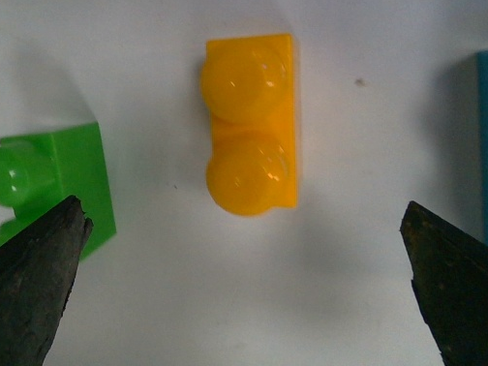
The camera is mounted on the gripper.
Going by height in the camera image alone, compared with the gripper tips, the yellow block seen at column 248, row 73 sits higher.
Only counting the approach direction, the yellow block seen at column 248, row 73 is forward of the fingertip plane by 4.3 cm.
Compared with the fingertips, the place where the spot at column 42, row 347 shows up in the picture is lower.
